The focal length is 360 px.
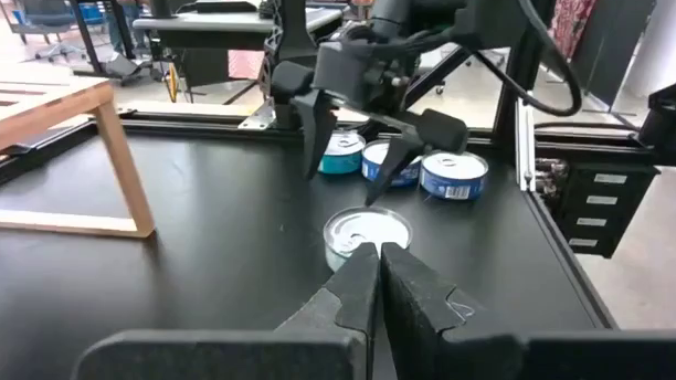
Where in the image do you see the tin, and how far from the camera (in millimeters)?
(369, 232), 352 millimeters

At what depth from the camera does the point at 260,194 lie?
0.472 meters

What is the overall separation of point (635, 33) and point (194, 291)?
157.82 inches

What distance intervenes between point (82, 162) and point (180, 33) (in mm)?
496

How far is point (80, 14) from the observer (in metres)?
3.605

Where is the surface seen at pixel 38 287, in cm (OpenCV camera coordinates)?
(-28.1, 9.2, 33.8)

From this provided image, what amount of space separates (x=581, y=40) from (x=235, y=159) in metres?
4.183

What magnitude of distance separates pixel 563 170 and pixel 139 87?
13.021ft

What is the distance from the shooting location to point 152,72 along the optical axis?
397.5 cm

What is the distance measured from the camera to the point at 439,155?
0.498 m

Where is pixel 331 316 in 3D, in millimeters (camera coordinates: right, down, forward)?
(-1, 22, 62)

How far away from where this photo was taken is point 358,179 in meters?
0.505

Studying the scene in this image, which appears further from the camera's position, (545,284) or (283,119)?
(283,119)

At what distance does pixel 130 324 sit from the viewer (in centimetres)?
30.1

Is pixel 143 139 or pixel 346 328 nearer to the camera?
pixel 346 328

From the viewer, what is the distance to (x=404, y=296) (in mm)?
76

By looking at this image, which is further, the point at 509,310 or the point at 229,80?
the point at 229,80

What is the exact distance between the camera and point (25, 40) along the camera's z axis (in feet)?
13.909
